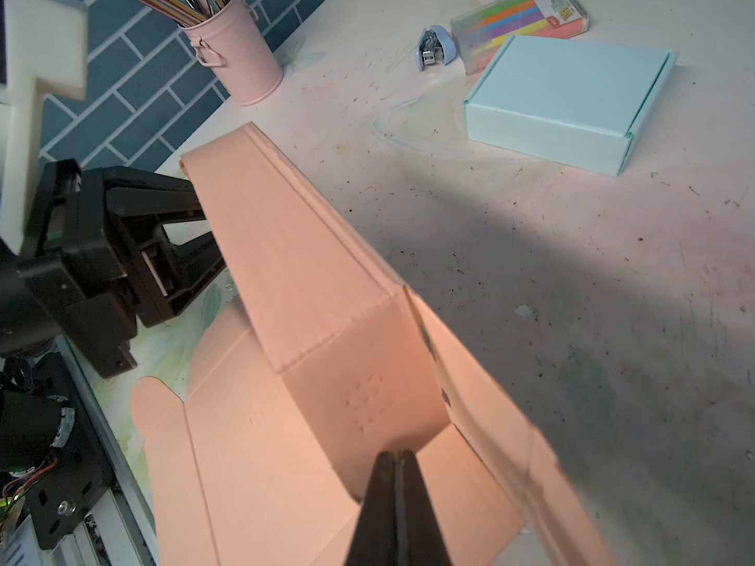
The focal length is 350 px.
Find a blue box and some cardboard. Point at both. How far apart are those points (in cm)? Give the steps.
Blue box: at (561, 99), depth ≈ 31.6 cm
Cardboard: at (333, 374), depth ≈ 9.2 cm
Difference in the image plane ≈ 23.7 cm
Depth difference = 31.6 − 9.2 = 22.4 cm
Distance = √(difference in the image plane² + depth difference²) = √(23.7² + 22.4²) = 32.6 cm
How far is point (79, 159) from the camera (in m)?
0.531
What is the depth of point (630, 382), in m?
0.239
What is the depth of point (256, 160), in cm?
16.0
